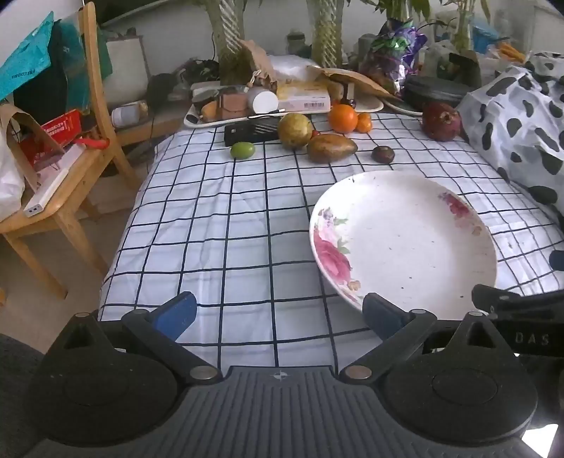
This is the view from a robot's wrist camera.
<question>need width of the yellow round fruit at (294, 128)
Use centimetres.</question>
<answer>5.3 centimeters</answer>
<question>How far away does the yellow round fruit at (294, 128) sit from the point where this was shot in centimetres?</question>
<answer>36.8 centimeters</answer>
